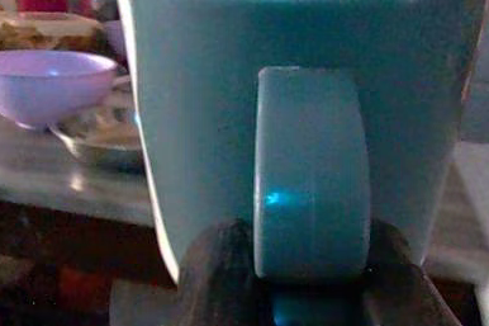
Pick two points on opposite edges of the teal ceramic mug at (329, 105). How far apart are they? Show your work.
Actual span ≈ 7.3 cm
Edge pixels: (136, 99), (460, 110)
Span in the image = √((460 − 136)² + (110 − 99)²) = 324 px
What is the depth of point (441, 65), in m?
0.099
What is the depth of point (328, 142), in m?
0.074
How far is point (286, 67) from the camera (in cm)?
8.7
